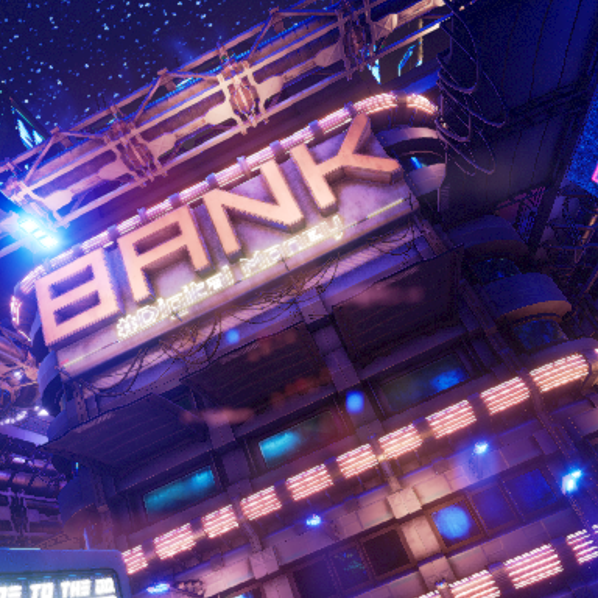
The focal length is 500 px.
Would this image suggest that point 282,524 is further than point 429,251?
No

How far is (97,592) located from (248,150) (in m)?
23.2

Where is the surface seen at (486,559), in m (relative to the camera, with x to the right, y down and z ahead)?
(5.62, 7.84, 14.19)

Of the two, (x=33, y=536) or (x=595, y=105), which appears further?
(x=33, y=536)

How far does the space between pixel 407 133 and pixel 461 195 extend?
232 inches

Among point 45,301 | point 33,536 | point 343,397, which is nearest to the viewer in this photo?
point 343,397

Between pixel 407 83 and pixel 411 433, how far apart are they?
62849mm

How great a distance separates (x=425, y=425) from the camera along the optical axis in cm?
1554

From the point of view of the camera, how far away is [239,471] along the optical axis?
17589mm

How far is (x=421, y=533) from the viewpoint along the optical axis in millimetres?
15273

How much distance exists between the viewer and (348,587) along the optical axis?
15.2 m

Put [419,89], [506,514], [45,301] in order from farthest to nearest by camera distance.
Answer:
[419,89] → [45,301] → [506,514]

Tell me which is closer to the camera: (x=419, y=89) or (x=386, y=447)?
(x=386, y=447)

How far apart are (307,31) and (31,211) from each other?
13540 millimetres

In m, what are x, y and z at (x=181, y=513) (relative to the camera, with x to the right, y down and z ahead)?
(-4.24, 7.71, 16.92)

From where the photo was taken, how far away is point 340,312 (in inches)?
588

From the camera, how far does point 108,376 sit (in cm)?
1946

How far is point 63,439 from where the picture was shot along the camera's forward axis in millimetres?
14773

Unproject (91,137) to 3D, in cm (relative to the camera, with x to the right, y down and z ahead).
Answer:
(-838, -632, 2079)

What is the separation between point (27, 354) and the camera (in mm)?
29982

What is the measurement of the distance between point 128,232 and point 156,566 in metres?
14.1

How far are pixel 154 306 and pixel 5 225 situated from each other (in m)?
7.65

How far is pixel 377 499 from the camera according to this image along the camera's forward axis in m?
15.7
